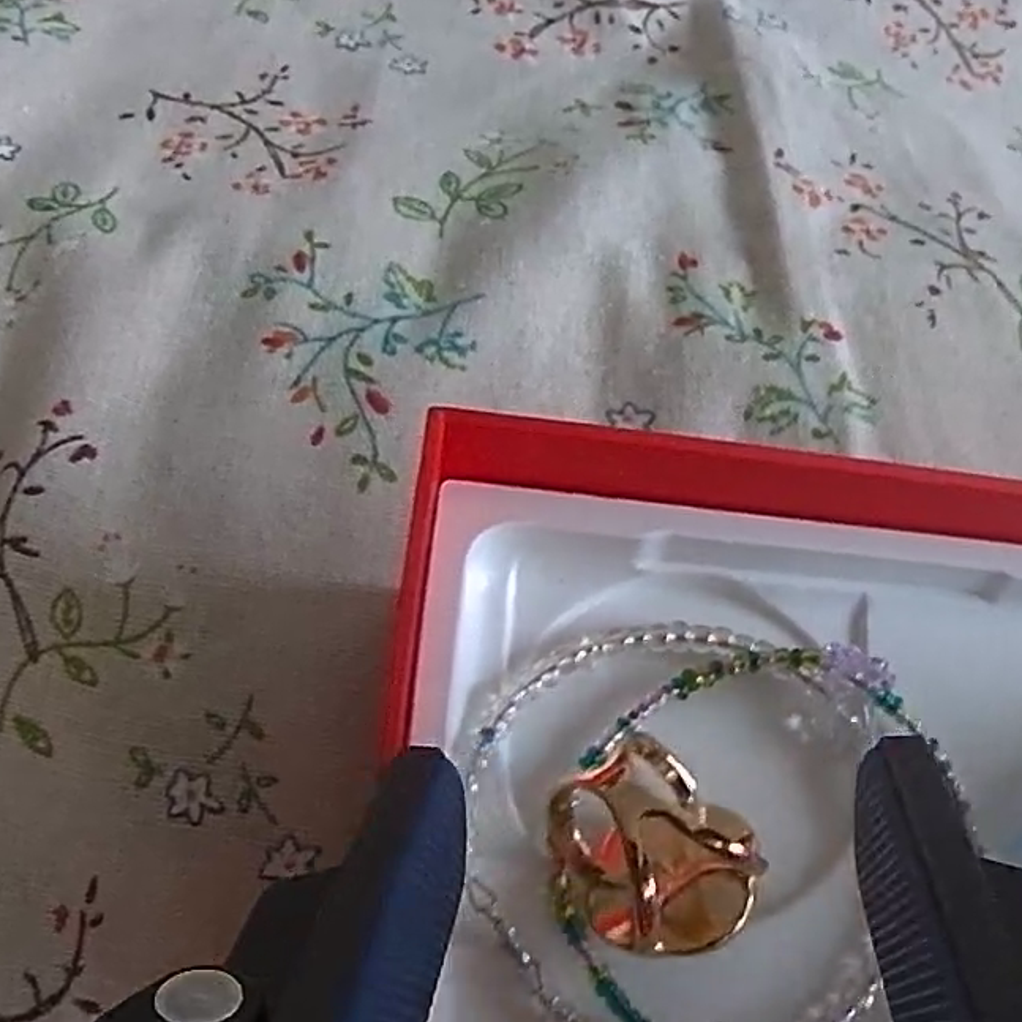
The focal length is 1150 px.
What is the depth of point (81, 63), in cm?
24.0
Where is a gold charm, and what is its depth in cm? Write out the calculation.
Position in the image: (672, 871)
Edges: (568, 780), (733, 937)
Span in pixels = sqrt((733 - 568)**2 + (937 - 780)**2) = 228 px
True span ~ 2.9 cm
Distance = focal length * true span / span in pixels = 1150 * 2.9 / 228 = 14.6 cm
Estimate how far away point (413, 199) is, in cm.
23.5
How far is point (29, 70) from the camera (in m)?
0.233
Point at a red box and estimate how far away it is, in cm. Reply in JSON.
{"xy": [506, 450], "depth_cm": 15.2}
